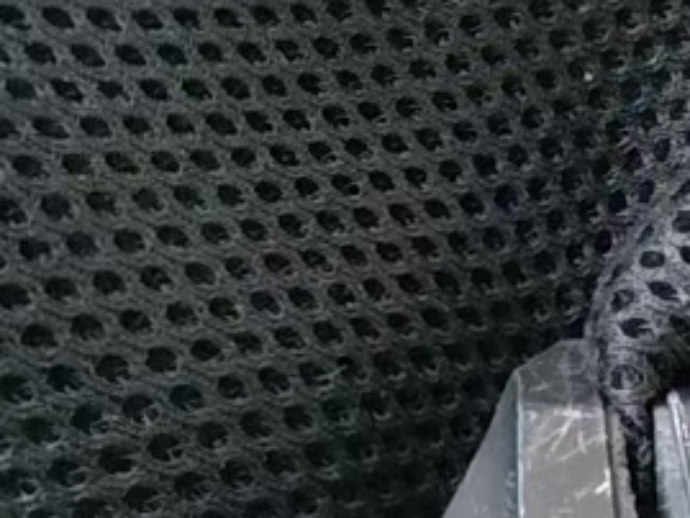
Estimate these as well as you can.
- What distance separates point (x=60, y=219) from the camera? A rough figure will do.
- about 10 cm
- Tell me the distance from the viewpoint to the black drawstring pouch located at (x=291, y=139). A rough figure will do.
- about 11 cm
- What's the spatial distance between point (x=598, y=119) and point (x=403, y=357)? A rough figure will do.
- about 4 cm
- For this image, determine the depth of point (x=162, y=344). A rough figure will do.
- about 9 cm
- Depth to point (x=686, y=26), please. A rough figure will do.
- about 11 cm
- how far between point (x=447, y=398) and the black drawstring pouch located at (x=291, y=139)
A rough figure will do.
- about 3 cm
- Camera distance of point (x=447, y=398)? A rough figure will do.
- about 10 cm
